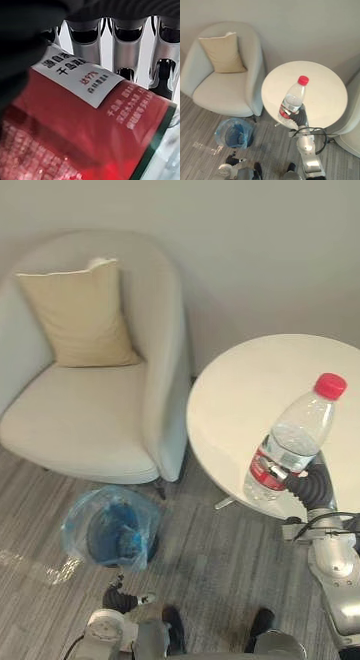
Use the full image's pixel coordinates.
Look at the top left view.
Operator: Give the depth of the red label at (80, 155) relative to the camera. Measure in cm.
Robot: 7.4
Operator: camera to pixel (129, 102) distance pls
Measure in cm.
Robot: 8.2
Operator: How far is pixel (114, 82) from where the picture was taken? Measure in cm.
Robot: 9.0
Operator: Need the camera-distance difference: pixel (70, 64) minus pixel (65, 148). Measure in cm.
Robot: 2.0
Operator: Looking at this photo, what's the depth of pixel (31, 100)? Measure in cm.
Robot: 8.3
